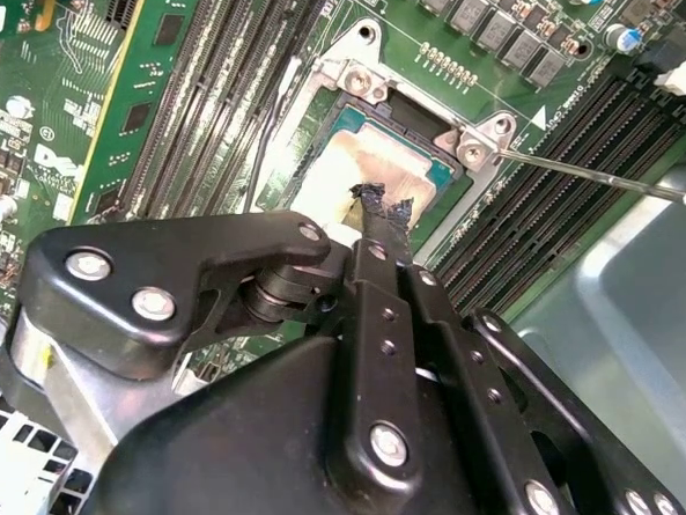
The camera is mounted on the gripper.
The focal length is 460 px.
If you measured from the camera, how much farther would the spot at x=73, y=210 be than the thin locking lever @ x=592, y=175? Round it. About 3 centimetres
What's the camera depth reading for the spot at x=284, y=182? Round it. About 17 centimetres
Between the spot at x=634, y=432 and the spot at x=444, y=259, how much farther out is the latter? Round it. About 5 centimetres
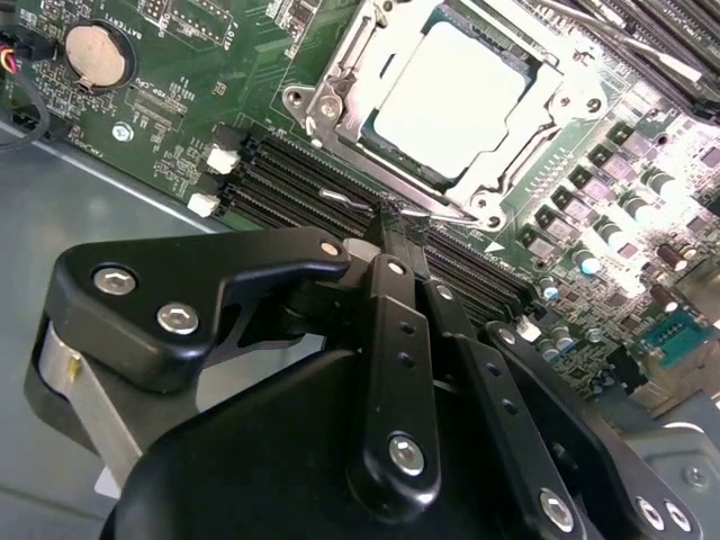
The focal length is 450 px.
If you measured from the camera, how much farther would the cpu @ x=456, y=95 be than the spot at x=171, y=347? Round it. About 9 centimetres
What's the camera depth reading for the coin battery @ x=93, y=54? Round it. About 15 centimetres
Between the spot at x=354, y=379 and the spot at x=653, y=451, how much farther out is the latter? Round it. About 10 centimetres
